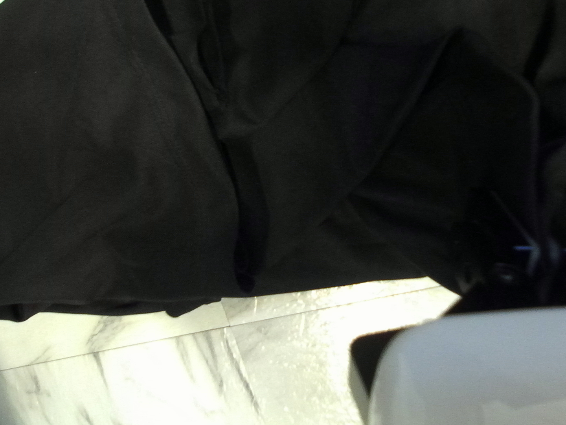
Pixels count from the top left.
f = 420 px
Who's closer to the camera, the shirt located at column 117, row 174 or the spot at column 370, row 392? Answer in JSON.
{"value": "spot at column 370, row 392"}

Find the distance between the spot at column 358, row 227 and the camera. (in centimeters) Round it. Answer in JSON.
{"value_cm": 20}

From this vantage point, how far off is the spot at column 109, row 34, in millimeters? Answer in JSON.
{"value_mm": 200}

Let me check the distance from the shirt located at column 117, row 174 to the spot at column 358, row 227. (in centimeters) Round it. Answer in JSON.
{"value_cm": 12}

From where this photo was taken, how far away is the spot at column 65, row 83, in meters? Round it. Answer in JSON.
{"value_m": 0.22}

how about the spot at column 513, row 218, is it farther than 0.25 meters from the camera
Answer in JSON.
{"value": false}

